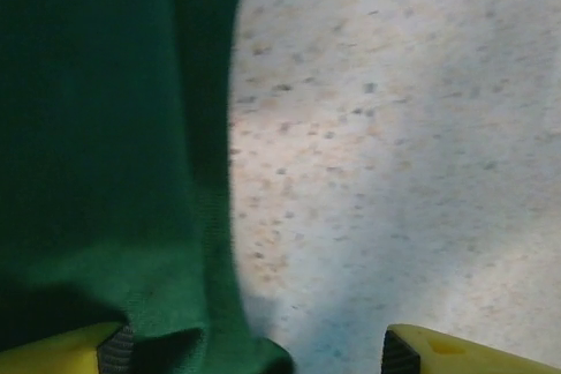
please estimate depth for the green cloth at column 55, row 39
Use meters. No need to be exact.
about 0.08 metres
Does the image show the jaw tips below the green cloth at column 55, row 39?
yes
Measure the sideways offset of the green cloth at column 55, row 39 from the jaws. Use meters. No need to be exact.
left 0.04 metres
